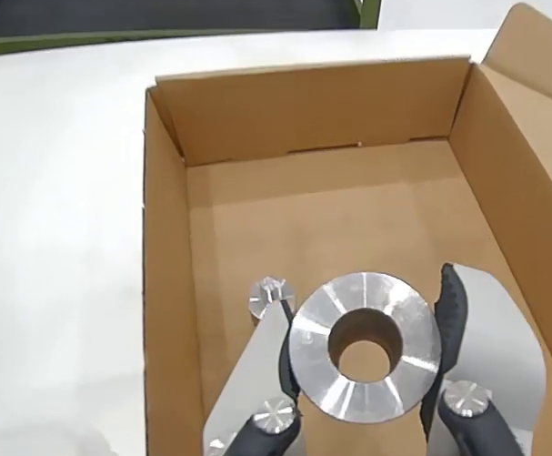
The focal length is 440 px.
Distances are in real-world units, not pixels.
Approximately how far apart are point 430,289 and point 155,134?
18.7 centimetres

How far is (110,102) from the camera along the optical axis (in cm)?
40.5

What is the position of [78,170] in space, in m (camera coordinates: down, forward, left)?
(-0.038, 0.358, 0.137)

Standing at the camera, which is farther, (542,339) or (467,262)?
(467,262)

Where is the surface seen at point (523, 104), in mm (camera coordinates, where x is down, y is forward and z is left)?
(-86, 280, -164)

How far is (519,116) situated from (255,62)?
0.807 ft

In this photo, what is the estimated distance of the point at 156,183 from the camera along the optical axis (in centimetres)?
26.3

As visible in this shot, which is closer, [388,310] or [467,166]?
[388,310]

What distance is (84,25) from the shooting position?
0.859m

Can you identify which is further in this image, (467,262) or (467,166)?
(467,166)

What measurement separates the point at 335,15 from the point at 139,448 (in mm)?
832

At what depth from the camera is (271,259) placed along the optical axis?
0.943 feet

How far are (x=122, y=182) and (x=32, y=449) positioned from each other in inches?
7.16

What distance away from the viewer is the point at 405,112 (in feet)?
1.067

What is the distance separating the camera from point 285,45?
44.2 cm

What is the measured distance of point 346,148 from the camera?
345 millimetres

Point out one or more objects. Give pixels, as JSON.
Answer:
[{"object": "metal ring", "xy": [404, 372]}]

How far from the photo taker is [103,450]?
0.228m
